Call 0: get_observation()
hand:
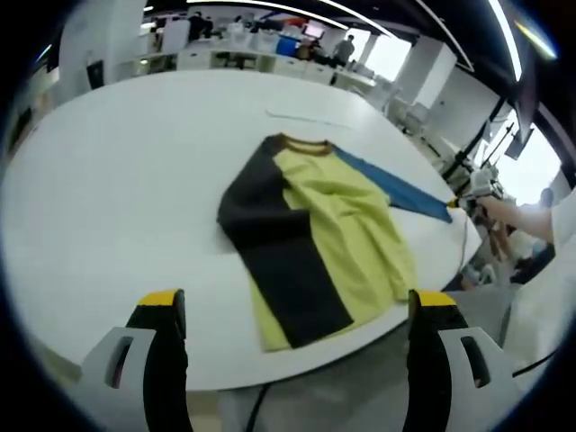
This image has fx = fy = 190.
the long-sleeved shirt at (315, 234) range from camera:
0.28m
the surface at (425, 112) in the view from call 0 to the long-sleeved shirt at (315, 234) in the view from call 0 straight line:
4.00m
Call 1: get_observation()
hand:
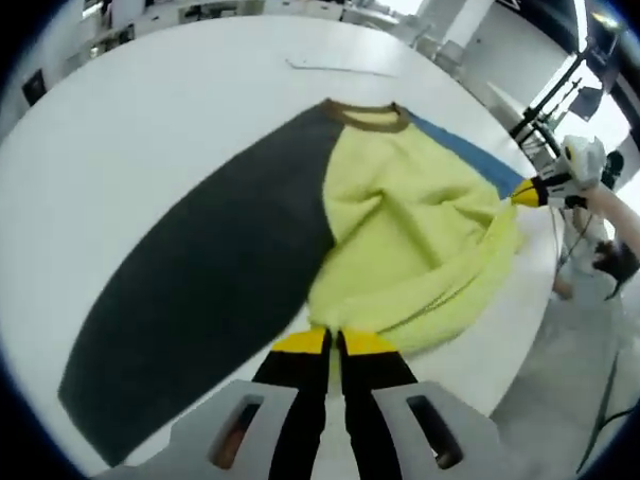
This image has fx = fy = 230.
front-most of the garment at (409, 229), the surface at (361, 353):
The surface at (361, 353)
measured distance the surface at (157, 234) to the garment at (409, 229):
0.21m
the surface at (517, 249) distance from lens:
0.24m
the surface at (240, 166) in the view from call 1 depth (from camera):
0.18m
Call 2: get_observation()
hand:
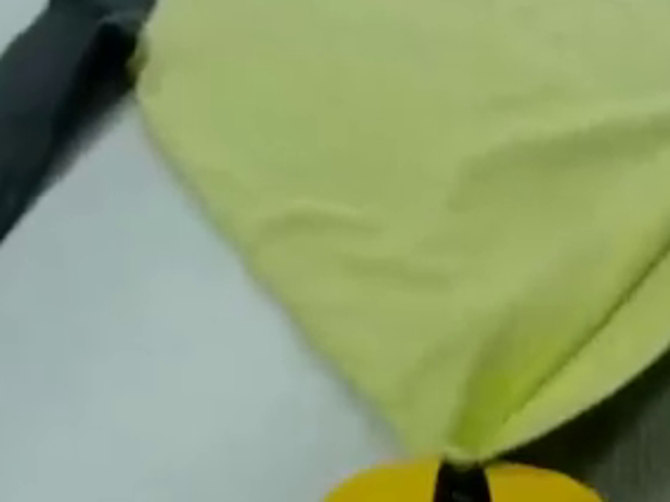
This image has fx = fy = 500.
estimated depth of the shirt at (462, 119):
0.19m
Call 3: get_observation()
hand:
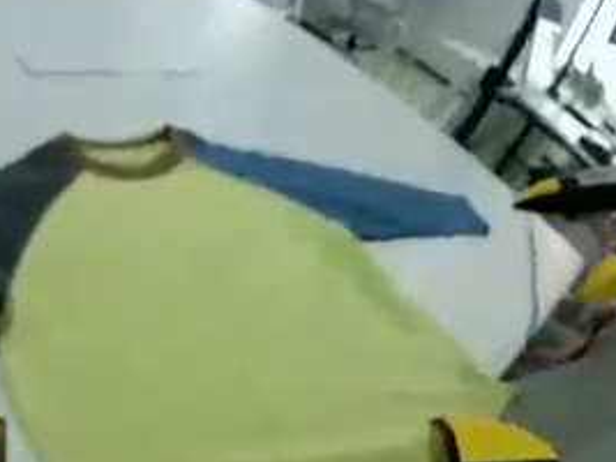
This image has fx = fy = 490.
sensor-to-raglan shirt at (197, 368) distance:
0.31m
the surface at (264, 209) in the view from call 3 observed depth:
0.48m
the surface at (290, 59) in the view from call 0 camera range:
1.75m
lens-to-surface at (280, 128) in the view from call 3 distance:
0.65m
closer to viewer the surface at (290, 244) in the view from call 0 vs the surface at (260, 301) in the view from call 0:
The surface at (260, 301) in the view from call 0
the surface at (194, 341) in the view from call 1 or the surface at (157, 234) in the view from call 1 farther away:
The surface at (157, 234) in the view from call 1
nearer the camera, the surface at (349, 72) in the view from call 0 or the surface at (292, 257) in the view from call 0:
The surface at (292, 257) in the view from call 0
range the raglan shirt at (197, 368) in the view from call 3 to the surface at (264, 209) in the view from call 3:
0.21m
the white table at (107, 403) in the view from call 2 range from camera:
0.15m
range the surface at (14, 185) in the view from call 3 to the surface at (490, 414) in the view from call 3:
0.45m
